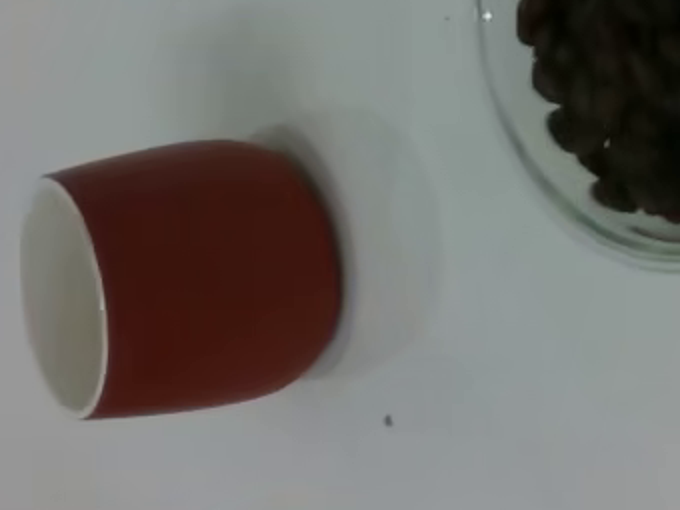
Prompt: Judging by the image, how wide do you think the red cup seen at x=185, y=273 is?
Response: 110 mm or so.

